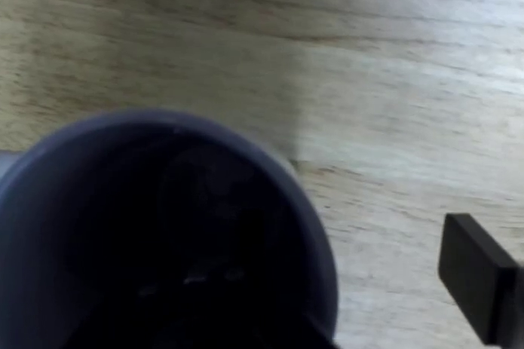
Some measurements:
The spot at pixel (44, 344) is 11.4 cm above the work surface.
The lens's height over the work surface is 24.5 cm.
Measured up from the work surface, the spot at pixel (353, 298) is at 0.0 cm.
